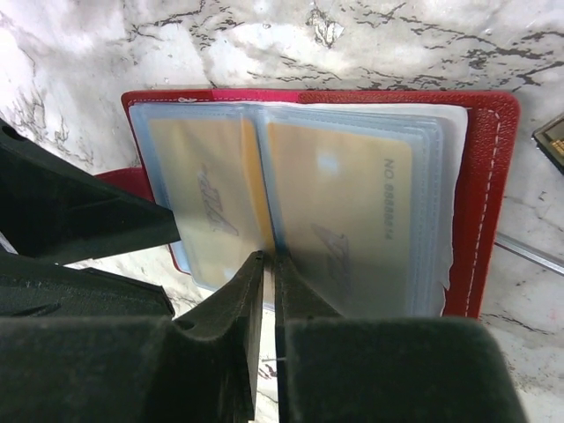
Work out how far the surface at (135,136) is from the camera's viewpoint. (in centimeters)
It's roughly 16.3cm from the lens.
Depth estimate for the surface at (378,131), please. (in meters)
0.093m, roughly.
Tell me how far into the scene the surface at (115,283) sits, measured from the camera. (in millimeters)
Somewhere near 115mm.
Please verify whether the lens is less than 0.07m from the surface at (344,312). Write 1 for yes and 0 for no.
0
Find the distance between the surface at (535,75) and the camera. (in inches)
3.0in or so.
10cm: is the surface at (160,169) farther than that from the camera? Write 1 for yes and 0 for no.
1
